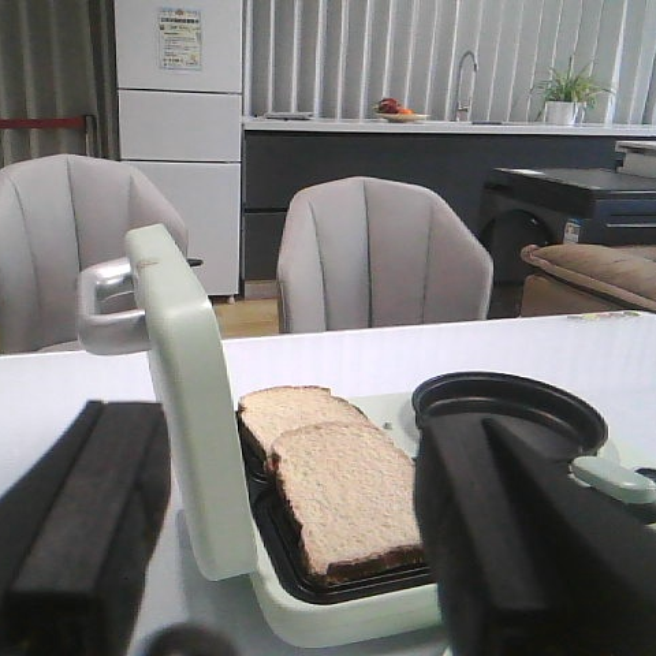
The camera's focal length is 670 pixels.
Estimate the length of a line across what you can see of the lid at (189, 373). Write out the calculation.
Real size ≈ 23.0 cm
Edges: (159, 226), (230, 575)
Size in the image = √((230 - 159)² + (575 - 226)²) = 356 px
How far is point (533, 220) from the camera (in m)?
2.237
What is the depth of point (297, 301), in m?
1.369
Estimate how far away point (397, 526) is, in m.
0.433
